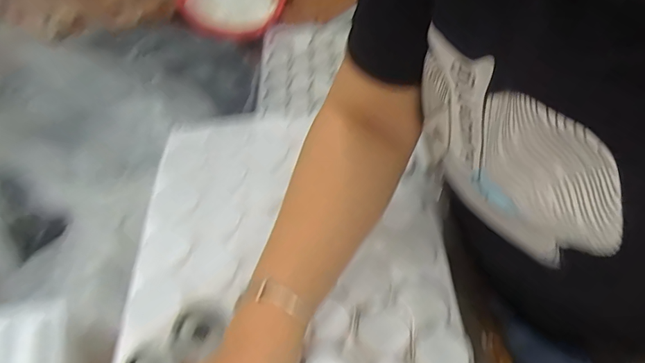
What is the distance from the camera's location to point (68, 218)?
555 millimetres

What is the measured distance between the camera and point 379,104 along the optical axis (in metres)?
0.32

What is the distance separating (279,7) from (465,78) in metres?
0.88

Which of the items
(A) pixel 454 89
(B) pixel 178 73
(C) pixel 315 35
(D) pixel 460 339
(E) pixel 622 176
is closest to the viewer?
(E) pixel 622 176

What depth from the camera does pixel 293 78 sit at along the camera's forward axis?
0.93m

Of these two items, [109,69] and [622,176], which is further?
[109,69]

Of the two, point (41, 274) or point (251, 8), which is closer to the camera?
point (41, 274)

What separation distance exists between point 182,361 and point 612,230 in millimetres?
333

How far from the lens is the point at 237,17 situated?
1.02m

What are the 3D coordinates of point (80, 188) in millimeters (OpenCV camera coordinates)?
(-300, 8, 550)

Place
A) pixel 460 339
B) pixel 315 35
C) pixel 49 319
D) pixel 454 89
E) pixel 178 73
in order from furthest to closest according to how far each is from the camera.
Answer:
pixel 315 35 → pixel 178 73 → pixel 49 319 → pixel 460 339 → pixel 454 89

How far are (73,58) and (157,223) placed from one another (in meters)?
0.35

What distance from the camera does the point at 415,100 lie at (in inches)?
12.56

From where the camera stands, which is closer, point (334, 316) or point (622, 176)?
point (622, 176)

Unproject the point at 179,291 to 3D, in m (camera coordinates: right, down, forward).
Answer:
(-0.131, 0.101, 0.402)

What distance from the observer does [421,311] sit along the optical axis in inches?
14.44

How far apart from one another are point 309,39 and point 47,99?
0.57 meters

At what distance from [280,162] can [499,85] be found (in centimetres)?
28.8

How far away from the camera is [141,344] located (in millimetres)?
376

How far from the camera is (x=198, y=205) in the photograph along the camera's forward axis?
0.46 metres

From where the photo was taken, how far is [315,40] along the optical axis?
39.00 inches

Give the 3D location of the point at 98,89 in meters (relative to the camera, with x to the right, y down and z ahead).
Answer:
(-0.323, -0.135, 0.634)

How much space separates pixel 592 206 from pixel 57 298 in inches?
20.65
